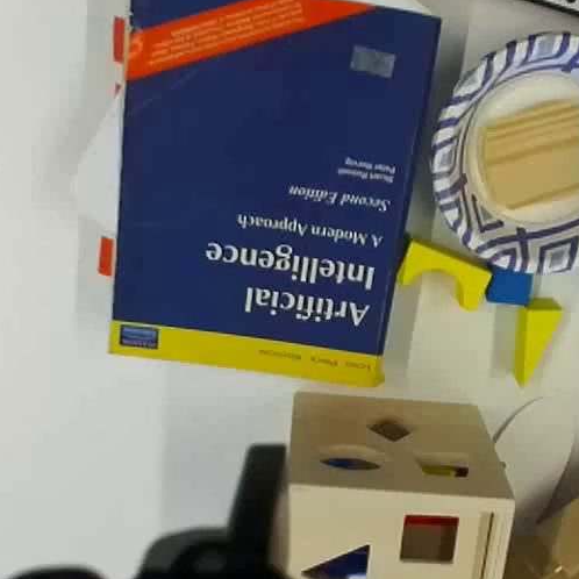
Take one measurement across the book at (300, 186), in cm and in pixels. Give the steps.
True span ≈ 17.9 cm
Edge pixels: (123, 158), (408, 204)
Span in pixels = √((408 - 123)² + (204 - 158)²) = 289 px
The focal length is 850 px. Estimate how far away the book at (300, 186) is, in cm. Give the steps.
Distance = focal length × true span / span in pixels = 850 × 17.9 / 289 = 52.6 cm
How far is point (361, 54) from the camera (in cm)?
50.9
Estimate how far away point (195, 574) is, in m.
0.112
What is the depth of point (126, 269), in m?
0.547
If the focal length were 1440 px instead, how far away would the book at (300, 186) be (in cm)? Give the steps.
Distance = focal length × true span / span in pixels = 1440 × 17.9 / 289 = 89.2 cm
